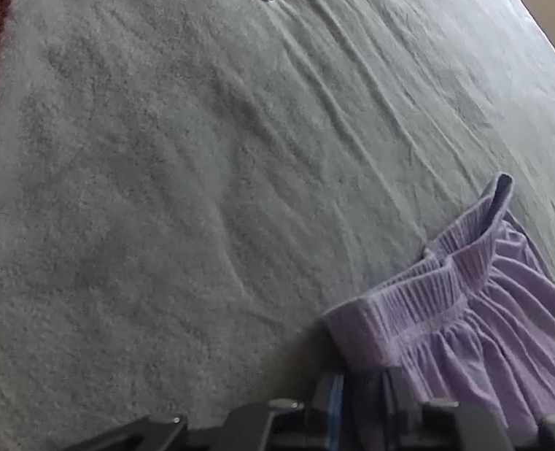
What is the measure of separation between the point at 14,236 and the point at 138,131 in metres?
0.057

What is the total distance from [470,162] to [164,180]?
0.257 meters

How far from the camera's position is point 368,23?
1.129 feet

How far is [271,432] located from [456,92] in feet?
1.260

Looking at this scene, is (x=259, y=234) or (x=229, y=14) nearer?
(x=259, y=234)

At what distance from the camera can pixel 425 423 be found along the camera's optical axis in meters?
0.095

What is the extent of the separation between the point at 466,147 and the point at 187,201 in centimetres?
26.5

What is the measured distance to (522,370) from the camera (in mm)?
213

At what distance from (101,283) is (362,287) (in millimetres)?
106

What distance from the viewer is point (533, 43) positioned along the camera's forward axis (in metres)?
1.027

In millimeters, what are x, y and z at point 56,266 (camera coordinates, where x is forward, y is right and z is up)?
(125, -54, -9)

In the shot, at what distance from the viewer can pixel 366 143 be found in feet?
0.858

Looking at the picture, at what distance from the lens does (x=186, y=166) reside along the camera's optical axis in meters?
0.171

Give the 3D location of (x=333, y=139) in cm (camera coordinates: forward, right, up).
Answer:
(23.7, 2.4, 3.8)

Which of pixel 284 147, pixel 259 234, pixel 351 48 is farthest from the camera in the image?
pixel 351 48

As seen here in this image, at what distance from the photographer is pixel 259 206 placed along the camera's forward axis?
186 mm

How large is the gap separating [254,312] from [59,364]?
0.065 m

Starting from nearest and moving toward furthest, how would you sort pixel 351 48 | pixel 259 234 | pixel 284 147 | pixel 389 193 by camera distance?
pixel 259 234 < pixel 284 147 < pixel 389 193 < pixel 351 48

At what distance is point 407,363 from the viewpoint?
172 millimetres

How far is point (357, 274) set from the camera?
205 millimetres

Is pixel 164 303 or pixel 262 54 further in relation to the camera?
pixel 262 54

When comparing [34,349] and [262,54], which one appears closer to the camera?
[34,349]

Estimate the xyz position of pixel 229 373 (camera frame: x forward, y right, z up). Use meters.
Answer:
(0.145, -0.014, -0.040)
